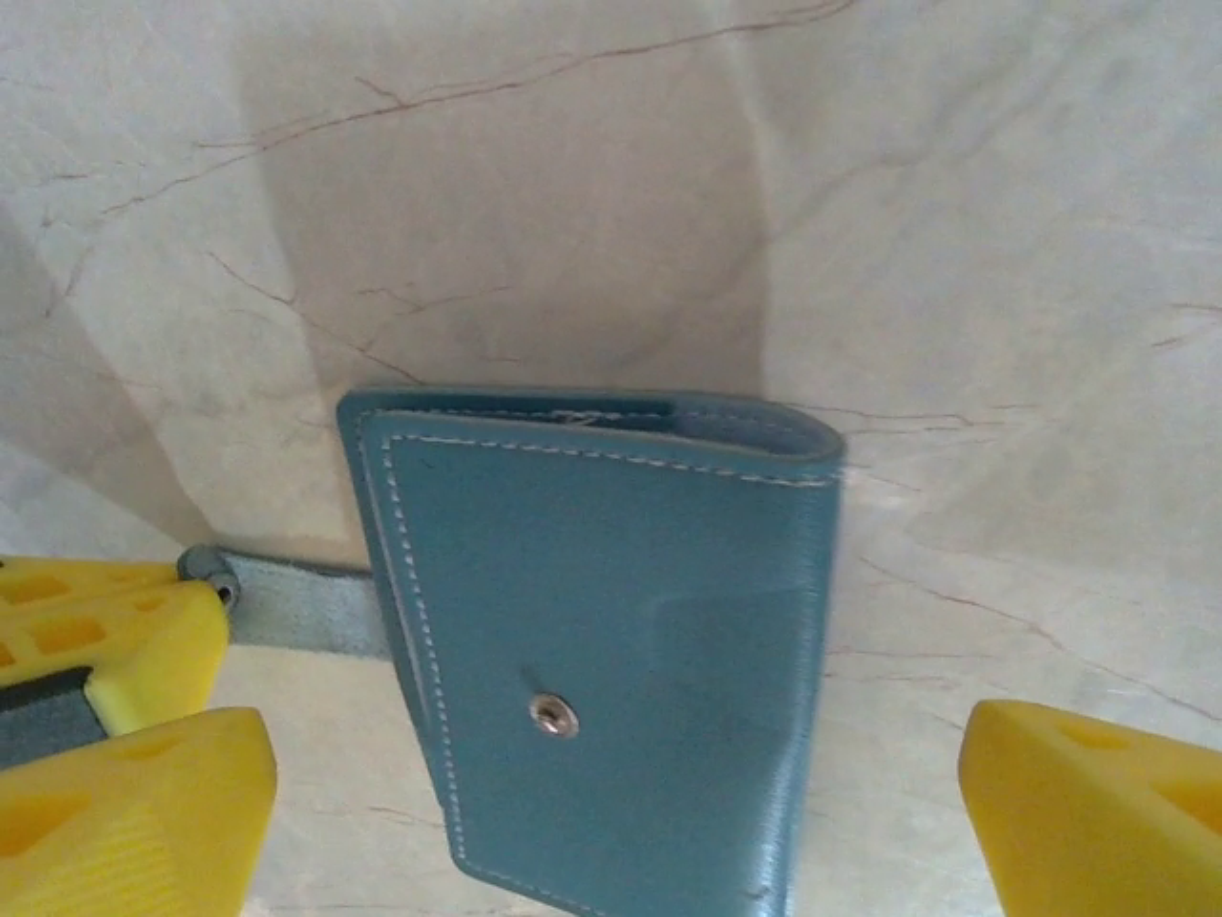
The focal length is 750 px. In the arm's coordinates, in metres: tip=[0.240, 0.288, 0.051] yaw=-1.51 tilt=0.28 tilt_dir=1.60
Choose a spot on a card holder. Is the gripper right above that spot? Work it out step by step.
Card holder: pixel (600, 564)
Going straight down, the gripper lands at: (650, 641)
Error right in the picture ~ -0.007 m
Error up in the picture ~ 0.011 m
Picture right, in the arm's axes = (cos(yaw), sin(yaw)) = (cos(-1.51), sin(-1.51)) = (0.061, -0.998)
Picture up, in the arm's axes = (-sin(yaw), cos(yaw)) = (0.998, 0.061)
Move = error right * picture right + error up * picture up = -0.007 * (0.061, -0.998) + 0.011 * (0.998, 0.061) = (0.011, 0.008) m
Target = tip + move = (0.240, 0.288) + (0.011, 0.008) = (0.251, 0.296) m
Length of the move = sqrt(0.011**2 + 0.008**2) = 0.014 m
Lined up (within 0.02 m)? 0.014 < 0.02, so yes
